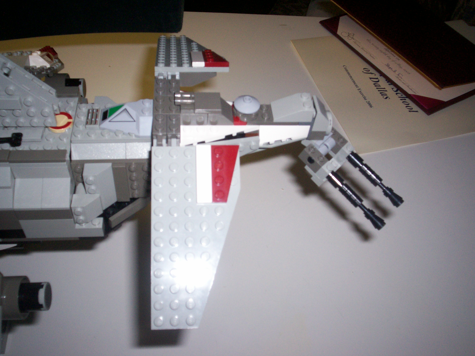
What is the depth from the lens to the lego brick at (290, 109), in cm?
30.4
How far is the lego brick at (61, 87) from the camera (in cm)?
31.8
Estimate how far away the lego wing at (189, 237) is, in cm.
26.1
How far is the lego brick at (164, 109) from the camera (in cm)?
29.5
